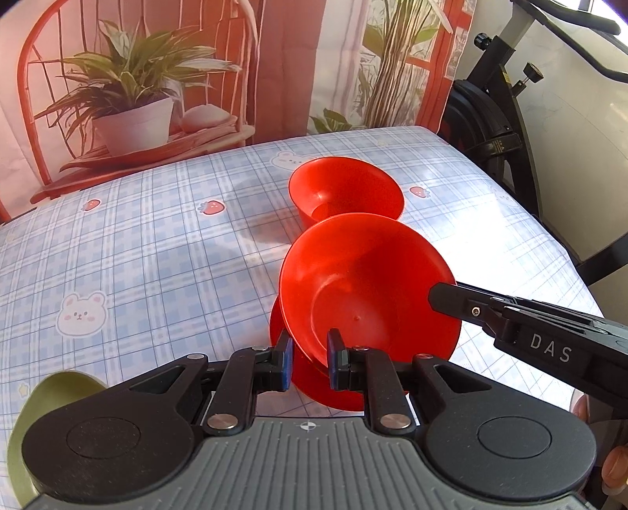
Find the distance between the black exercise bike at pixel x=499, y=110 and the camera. 57.7 centimeters
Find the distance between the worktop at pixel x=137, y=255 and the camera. 27.4 centimeters
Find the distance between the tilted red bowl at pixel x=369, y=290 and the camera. 20.2 centimeters
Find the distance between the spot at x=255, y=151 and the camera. 40.6 centimeters
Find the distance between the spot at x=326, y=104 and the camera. 53.5 centimeters
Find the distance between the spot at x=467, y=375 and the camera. 7.7 centimeters
